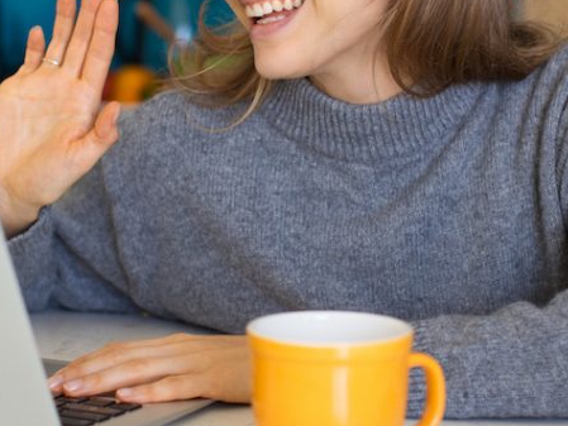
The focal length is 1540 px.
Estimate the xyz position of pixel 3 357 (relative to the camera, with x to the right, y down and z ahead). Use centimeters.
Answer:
(-16, 8, 87)

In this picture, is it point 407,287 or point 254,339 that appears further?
point 407,287

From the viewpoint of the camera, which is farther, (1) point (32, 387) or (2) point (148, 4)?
(2) point (148, 4)

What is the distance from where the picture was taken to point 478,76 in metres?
1.39

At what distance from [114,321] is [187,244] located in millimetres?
99

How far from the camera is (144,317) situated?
56.4 inches

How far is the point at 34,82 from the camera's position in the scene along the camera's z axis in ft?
4.22

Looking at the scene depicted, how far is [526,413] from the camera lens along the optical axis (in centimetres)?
104

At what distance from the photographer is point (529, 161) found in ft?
4.37

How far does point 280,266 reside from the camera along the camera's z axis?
1378mm

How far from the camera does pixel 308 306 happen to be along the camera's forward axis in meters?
1.38

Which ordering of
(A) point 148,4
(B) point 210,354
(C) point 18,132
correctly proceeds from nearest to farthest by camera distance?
(B) point 210,354, (C) point 18,132, (A) point 148,4

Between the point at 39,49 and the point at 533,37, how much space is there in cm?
46

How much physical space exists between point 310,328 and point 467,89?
54 cm

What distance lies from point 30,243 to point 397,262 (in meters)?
0.33

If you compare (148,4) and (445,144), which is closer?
(445,144)

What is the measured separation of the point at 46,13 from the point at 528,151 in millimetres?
3020

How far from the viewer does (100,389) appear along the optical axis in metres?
1.05

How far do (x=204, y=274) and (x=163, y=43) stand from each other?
2.64 m

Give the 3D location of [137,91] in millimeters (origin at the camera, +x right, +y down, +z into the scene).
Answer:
(-340, -282, 3581)

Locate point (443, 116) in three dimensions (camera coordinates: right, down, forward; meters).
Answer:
(0.14, -0.09, 1.38)

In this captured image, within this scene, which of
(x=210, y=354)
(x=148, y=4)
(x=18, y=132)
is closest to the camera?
(x=210, y=354)

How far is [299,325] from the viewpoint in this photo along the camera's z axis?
0.90 m
